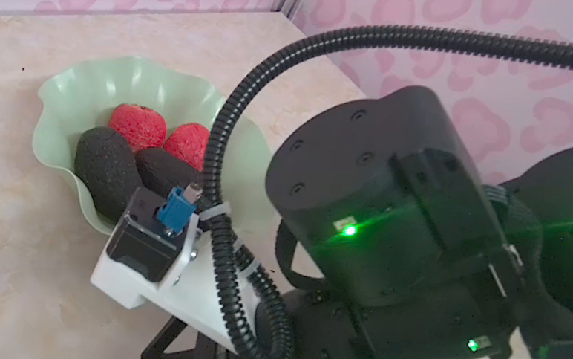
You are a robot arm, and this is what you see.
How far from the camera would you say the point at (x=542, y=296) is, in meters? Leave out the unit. 0.202
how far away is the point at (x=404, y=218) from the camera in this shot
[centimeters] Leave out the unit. 18.8
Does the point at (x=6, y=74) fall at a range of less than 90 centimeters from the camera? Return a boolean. true
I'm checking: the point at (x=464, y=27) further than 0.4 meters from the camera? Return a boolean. true
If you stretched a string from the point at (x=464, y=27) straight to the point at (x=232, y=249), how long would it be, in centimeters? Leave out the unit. 68.8
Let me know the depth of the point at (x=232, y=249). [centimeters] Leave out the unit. 20.6
